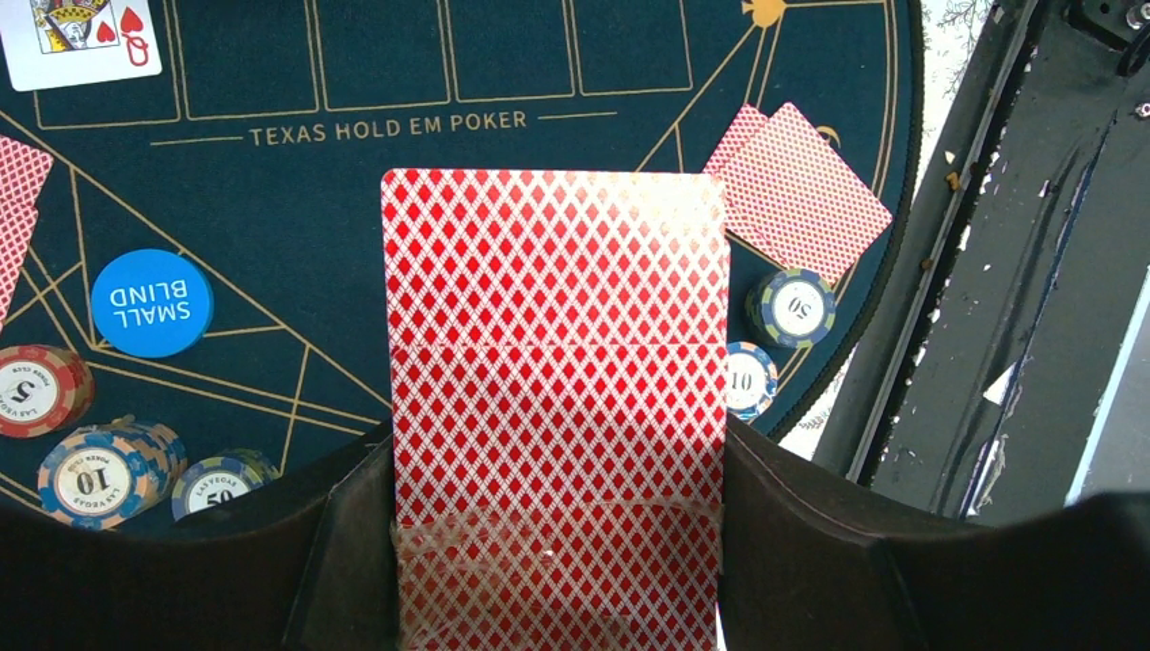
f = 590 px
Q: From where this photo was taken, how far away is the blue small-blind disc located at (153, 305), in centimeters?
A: 26.5 centimeters
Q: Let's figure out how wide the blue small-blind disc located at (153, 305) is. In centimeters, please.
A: 5.2 centimeters
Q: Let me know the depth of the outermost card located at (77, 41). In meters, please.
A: 0.265 meters
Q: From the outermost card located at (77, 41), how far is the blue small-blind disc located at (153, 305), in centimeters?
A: 12.6 centimeters
